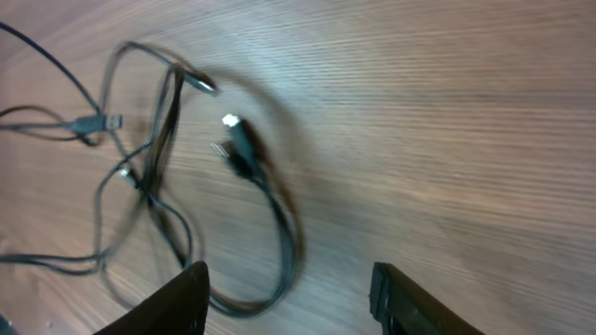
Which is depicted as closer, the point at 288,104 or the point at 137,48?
the point at 288,104

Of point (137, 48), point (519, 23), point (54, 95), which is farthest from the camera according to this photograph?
point (54, 95)

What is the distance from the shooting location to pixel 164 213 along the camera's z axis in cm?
27.2

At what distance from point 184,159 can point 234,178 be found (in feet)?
0.184

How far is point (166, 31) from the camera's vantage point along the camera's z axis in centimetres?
24.0

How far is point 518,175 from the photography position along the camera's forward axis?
0.415 ft

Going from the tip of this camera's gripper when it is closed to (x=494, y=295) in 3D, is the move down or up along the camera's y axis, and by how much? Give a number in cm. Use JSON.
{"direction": "down", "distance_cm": 2.4}

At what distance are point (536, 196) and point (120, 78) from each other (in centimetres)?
32.6

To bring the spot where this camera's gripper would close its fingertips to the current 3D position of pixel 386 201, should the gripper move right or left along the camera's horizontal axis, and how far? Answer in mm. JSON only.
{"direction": "right", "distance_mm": 49}

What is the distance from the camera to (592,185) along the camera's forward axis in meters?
0.115

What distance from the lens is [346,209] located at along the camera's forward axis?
0.566 ft

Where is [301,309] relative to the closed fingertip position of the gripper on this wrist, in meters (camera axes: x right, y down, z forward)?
(0.004, 0.060, 0.104)

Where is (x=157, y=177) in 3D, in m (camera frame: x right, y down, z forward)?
(-0.123, 0.009, 0.271)

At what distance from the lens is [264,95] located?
19.5 centimetres

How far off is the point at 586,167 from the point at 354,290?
12.2 cm

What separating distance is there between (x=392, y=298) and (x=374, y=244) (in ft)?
0.283

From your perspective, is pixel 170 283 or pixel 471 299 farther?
pixel 471 299

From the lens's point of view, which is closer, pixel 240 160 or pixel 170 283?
pixel 170 283

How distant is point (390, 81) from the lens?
15.1 centimetres

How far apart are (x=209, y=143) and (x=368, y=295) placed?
150mm

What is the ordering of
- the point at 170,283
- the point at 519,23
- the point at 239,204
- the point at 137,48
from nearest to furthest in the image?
the point at 170,283 < the point at 519,23 < the point at 239,204 < the point at 137,48

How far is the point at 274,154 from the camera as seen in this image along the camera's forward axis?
0.643 ft

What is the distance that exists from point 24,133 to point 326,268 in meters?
0.509

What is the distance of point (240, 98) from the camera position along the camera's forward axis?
0.206m

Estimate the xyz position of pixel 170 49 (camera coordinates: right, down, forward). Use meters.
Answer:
(-0.099, -0.094, 0.240)

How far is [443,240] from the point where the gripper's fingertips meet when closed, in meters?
0.089

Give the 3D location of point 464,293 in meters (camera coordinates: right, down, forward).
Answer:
(0.081, 0.061, 0.143)
